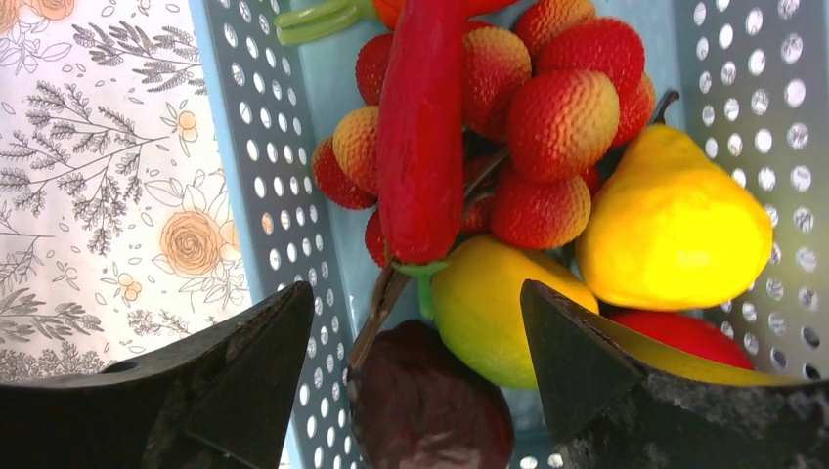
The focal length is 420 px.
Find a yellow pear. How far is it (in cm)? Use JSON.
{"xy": [675, 225], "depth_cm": 15.0}
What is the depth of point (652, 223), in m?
0.153
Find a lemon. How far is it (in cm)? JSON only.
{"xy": [494, 302], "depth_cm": 16.4}
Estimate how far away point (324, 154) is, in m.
0.200
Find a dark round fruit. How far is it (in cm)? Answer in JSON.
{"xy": [430, 410], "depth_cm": 17.8}
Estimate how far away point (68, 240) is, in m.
0.261
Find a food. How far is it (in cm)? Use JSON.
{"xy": [538, 206], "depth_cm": 16.1}
